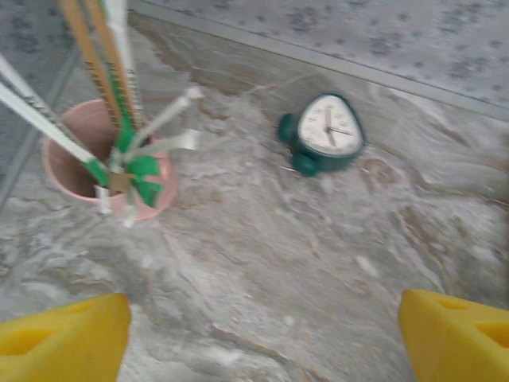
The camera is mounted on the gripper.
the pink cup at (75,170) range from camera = 30.3 cm.
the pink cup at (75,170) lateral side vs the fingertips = Left.
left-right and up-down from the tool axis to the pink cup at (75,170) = 18.2 cm to the left and 4.1 cm down.
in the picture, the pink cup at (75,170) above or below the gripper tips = Above.
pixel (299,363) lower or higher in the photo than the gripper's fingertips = Lower.
